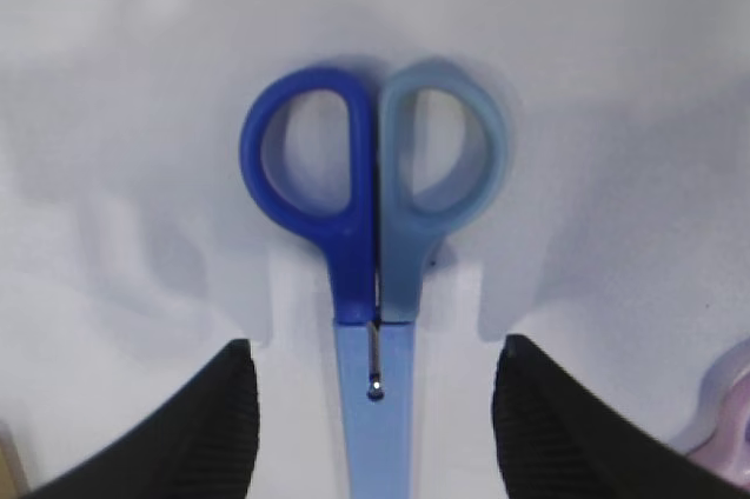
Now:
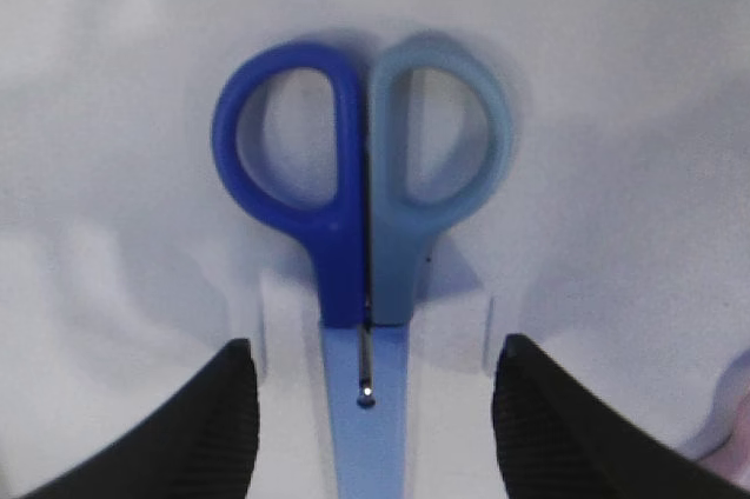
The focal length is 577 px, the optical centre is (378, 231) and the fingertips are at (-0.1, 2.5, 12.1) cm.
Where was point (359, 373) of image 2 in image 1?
[369, 368]
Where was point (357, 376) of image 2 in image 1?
[367, 370]
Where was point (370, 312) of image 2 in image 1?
[380, 311]
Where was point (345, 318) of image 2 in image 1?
[357, 316]
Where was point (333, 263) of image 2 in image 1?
[346, 264]
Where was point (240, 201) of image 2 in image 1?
[263, 208]
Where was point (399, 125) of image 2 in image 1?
[407, 140]
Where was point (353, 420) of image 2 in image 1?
[363, 412]
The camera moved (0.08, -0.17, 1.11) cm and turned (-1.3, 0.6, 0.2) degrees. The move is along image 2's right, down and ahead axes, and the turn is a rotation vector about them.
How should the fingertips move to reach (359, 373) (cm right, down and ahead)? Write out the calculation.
Match in image 1: (369, 368)
Lens distortion: small
Corrected for the turn = (369, 368) rotated by (1.3, -0.6, -0.2) degrees = (363, 354)
Parallax in y = 354 - 373 = -19 px
Pixels from centre = 354 - 231 = 123 px
Depth = (focal length * move down - pixels from centre * move ahead) / parallax = (577 * (-0.17) - 123 * 1.11) / (-19) = (-98.09 - 136.53) / (-19) = -234.62 / (-19) = 12.3 cm
Right of the camera = (x - centre x) * depth / focal length = (359 - 378) * 12.3 / 577 = -0.4 cm
Down from the camera = (y - centre y) * depth / focal length = (373 - 231) * 12.3 / 577 = 3.0 cm
From the fingertips = (right, down, depth) - fingertips = (-0.4, 3.0, 12.3) - (-0.1, 2.5, 12.1) = (-0.3, 0.5, 0.2) cm
Between the fingers? yes
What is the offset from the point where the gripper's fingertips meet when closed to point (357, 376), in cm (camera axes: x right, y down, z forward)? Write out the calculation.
Match in image 1: (367, 370)
Lens distortion: small
Corrected for the turn = (367, 370) rotated by (1.3, -0.6, -0.2) degrees = (361, 356)
Parallax in y = 356 - 376 = -20 px
Pixels from centre = 356 - 231 = 125 px
Depth = (focal length * move down - pixels from centre * move ahead) / parallax = (577 * (-0.17) - 125 * 1.11) / (-20) = (-98.09 - 138.75) / (-20) = -236.84 / (-20) = 11.8 cm
Right of the camera = (x - centre x) * depth / focal length = (357 - 378) * 11.8 / 577 = -0.4 cm
Down from the camera = (y - centre y) * depth / focal length = (376 - 231) * 11.8 / 577 = 3.0 cm
From the fingertips = (right, down, depth) - fingertips = (-0.4, 3.0, 11.8) - (-0.1, 2.5, 12.1) = (-0.3, 0.5, -0.3) cm
Between the fingers? yes
